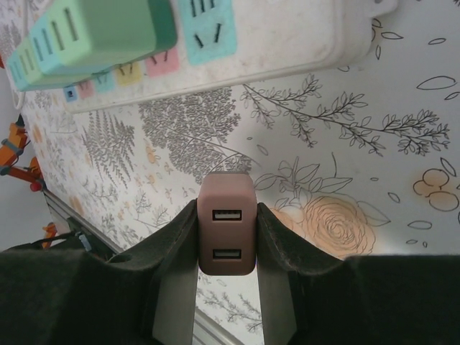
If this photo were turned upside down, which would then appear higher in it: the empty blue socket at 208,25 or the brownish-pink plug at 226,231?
The brownish-pink plug
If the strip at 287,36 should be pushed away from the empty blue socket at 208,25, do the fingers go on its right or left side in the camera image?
Left
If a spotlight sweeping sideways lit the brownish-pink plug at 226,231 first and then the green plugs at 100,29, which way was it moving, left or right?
Left
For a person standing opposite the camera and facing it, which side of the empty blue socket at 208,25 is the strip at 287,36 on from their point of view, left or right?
Left
